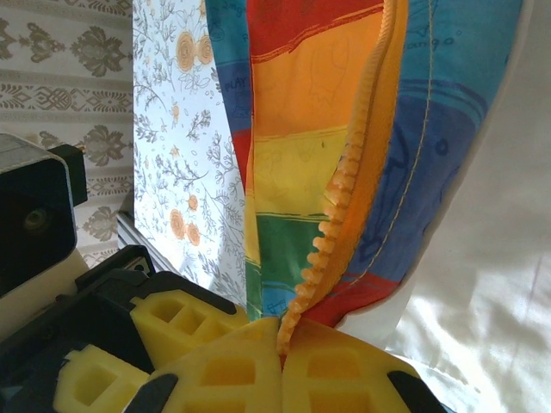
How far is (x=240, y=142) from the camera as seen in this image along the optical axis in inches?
11.09

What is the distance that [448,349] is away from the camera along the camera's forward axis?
19.0 cm

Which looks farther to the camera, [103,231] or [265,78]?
[103,231]

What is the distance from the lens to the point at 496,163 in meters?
0.157

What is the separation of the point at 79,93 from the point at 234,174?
13.29 inches

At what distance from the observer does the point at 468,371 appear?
0.602ft

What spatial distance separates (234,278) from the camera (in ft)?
1.147

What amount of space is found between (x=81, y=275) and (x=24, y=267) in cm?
4.1

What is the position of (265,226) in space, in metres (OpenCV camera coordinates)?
(-0.009, 0.015, 0.253)

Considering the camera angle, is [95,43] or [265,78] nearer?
[265,78]

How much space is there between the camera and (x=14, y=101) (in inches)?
17.69

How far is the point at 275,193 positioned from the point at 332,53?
101 millimetres

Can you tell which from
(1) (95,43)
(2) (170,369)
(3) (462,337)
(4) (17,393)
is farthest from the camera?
(1) (95,43)

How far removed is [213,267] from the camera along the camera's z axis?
0.376m

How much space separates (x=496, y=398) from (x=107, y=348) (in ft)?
0.638

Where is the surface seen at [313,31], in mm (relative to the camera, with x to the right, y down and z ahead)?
(22, -108, 206)

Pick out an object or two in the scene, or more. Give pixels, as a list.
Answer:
- zipper (344, 197)

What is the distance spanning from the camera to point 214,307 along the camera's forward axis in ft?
0.435
